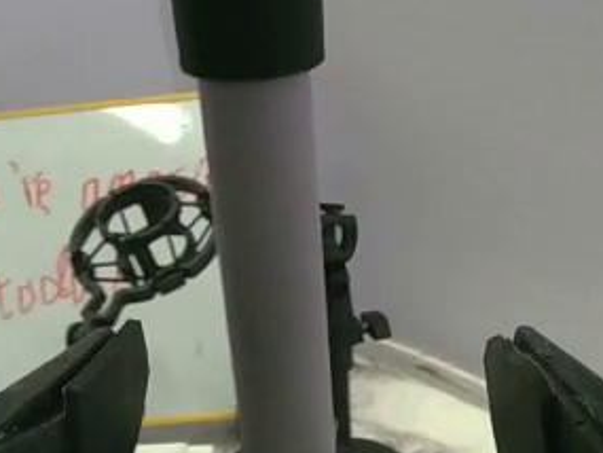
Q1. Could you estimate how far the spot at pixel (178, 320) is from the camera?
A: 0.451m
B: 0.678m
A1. B

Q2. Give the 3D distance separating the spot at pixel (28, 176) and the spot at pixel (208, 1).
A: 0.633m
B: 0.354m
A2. A

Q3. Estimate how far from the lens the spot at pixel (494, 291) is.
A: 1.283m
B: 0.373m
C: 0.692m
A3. C

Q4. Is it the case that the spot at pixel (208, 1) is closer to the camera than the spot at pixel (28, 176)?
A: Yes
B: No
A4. A

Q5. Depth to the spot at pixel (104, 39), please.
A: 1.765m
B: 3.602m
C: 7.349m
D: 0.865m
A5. D

